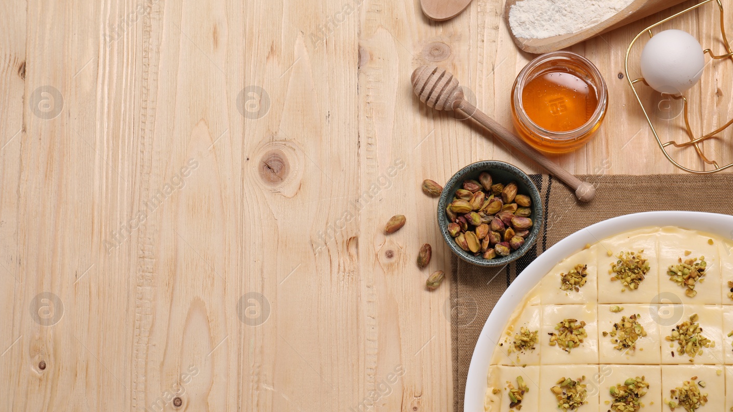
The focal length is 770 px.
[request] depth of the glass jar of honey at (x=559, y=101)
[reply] 55.4 cm
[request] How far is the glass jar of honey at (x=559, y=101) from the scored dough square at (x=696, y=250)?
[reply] 13.8 cm
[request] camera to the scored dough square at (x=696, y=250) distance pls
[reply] 52.4 cm
